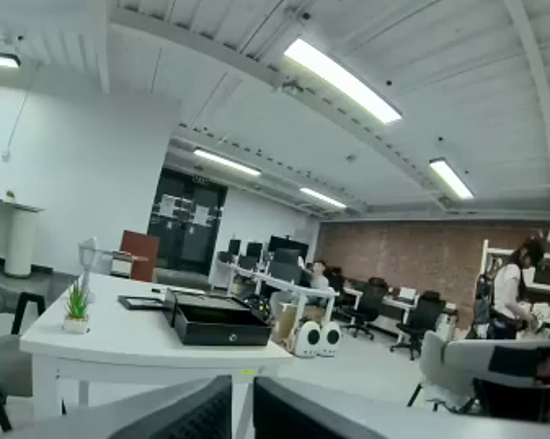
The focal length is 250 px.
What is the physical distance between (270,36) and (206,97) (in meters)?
1.387

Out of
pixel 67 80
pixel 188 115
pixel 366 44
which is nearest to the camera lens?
pixel 366 44

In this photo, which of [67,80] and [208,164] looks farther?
[208,164]

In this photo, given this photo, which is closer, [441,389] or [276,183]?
[441,389]

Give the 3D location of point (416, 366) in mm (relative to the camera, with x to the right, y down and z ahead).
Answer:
(2173, 2083, 3049)

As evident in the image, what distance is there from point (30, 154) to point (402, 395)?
16.752 ft

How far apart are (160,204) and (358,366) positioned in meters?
4.531

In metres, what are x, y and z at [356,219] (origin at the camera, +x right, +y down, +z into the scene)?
(2.104, -0.026, 6.317)

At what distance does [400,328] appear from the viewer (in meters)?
3.792

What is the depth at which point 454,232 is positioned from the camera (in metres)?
4.661

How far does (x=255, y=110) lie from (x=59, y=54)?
2685 mm

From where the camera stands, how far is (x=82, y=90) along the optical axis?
8.372ft

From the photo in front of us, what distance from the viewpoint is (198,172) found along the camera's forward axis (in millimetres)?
4980

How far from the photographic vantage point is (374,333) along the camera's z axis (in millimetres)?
4860

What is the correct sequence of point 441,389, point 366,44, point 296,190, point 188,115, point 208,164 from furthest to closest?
point 296,190 > point 208,164 > point 188,115 > point 366,44 > point 441,389

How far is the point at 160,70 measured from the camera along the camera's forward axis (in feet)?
8.692

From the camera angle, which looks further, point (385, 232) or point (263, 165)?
point (385, 232)

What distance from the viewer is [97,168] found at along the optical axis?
2708 mm

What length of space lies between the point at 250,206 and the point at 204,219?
111.3 cm

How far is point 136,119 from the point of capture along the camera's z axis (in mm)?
2994

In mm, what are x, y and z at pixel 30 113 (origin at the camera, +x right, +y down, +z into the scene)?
(-3005, -1493, 2166)

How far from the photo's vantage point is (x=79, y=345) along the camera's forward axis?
0.337m

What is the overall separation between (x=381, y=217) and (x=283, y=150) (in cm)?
314.7
